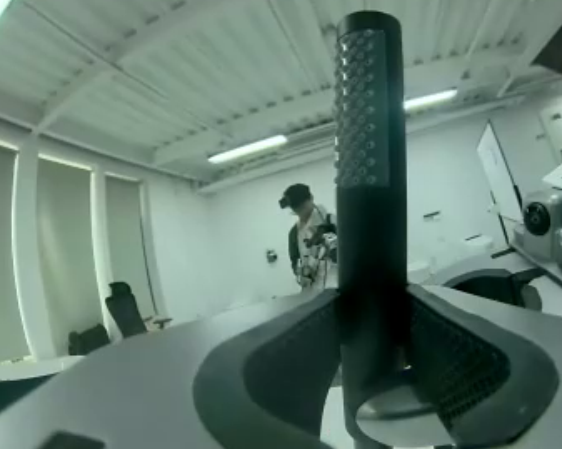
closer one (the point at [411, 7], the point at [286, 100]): The point at [411, 7]
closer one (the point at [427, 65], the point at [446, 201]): The point at [427, 65]
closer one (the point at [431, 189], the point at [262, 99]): The point at [262, 99]
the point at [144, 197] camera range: 3.93 meters
